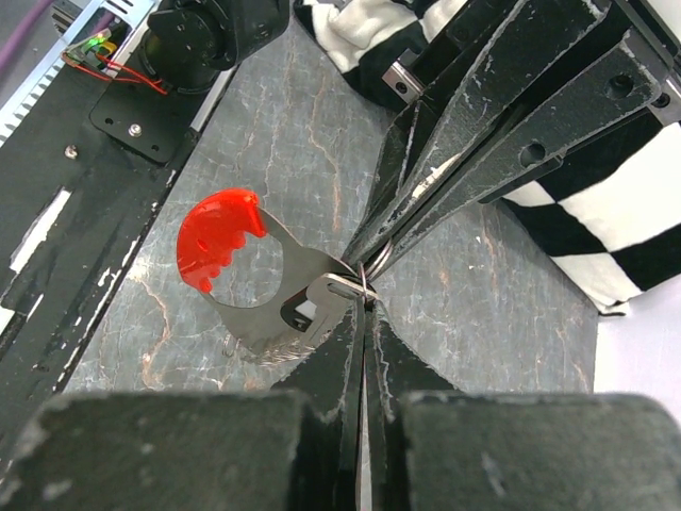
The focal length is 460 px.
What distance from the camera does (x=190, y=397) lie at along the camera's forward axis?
1.33 inches

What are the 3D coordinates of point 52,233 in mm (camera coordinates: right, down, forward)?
(-219, -17, 364)

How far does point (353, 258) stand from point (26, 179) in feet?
1.023

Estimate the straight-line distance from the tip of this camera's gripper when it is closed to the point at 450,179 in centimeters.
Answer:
5.5

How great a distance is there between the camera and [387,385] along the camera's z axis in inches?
3.07

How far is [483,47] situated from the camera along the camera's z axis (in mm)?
158

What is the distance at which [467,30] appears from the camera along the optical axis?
16.4cm

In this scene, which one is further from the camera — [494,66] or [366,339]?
[494,66]

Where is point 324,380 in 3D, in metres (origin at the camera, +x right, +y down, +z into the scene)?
(-0.003, 0.022, 0.083)

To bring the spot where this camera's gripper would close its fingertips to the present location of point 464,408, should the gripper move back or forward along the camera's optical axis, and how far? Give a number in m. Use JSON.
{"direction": "back", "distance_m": 0.117}

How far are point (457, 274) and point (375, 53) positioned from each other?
290 millimetres

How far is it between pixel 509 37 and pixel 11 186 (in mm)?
367

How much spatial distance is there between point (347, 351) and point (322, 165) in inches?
17.29

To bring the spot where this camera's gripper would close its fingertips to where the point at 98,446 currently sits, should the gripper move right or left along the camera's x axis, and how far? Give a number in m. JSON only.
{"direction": "left", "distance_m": 0.025}

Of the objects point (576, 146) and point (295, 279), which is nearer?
point (576, 146)

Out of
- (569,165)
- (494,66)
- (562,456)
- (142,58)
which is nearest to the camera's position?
(562,456)

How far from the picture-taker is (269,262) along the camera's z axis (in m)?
0.460

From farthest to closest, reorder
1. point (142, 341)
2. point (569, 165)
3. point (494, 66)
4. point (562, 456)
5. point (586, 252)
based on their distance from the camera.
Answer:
point (586, 252) > point (569, 165) > point (142, 341) > point (494, 66) > point (562, 456)

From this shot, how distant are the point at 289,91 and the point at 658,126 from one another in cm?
41.0

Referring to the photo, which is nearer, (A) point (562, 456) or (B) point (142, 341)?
(A) point (562, 456)

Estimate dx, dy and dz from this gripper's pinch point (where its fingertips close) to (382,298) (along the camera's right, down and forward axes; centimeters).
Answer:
(4.1, 3.2, 37.5)

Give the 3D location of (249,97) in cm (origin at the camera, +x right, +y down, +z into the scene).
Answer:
(-9.3, -16.4, 48.5)

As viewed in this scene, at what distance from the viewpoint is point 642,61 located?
12.9 centimetres

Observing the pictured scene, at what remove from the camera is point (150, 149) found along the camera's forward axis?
411mm

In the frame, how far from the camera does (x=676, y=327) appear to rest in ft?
2.274

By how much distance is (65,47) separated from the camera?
384 mm
